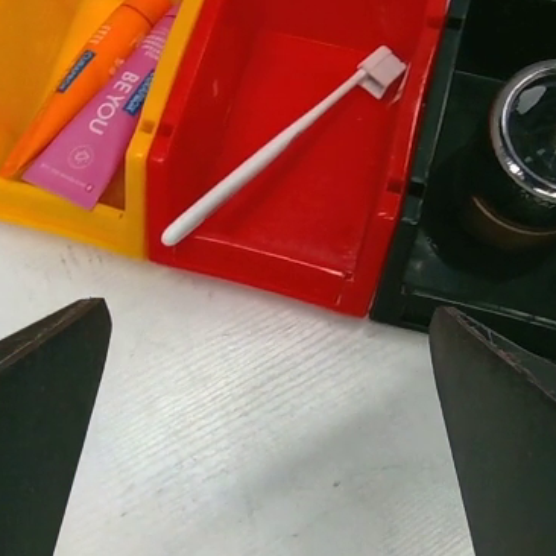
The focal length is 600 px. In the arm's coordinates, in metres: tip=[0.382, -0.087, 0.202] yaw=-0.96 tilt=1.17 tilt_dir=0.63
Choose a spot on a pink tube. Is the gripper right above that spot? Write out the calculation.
Pink tube: pixel (75, 167)
Spot straight below the gripper: (298, 375)
Gap right in the picture ~ -0.118 m
Gap up in the picture ~ 0.105 m
Picture right, in the arm's axes = (cos(yaw), sin(yaw)) = (cos(-0.96), sin(-0.96)) = (0.574, -0.819)
Picture up, in the arm's axes = (-sin(yaw), cos(yaw)) = (0.819, 0.574)
Move = gap right * picture right + gap up * picture up = -0.118 * (0.574, -0.819) + 0.105 * (0.819, 0.574) = (0.018, 0.157) m
New position = tip + move = (0.382, -0.087) + (0.018, 0.157) = (0.400, 0.070) m
Distance to move = sqrt(0.018**2 + 0.157**2) = 0.158 m
Lined up (within 0.02 m)? 0.158 >= 0.02, so no
